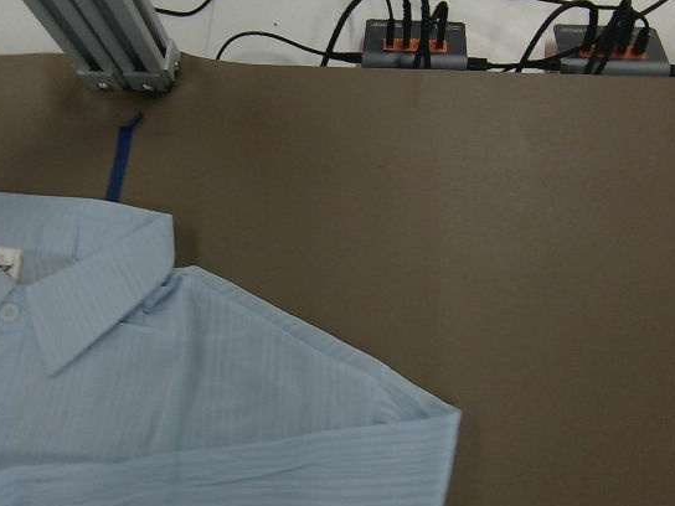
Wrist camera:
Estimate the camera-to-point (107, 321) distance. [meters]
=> About 0.374 m from the camera.
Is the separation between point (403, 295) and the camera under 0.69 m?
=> yes
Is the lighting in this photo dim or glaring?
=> Dim
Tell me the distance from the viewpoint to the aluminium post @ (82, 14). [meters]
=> It's roughly 0.343 m from the lens.
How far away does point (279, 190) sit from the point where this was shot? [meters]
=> 0.397 m from the camera.
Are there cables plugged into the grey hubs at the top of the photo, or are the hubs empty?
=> Cables plugged in
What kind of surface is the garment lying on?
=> It is lying on a plain, flat brown surface.
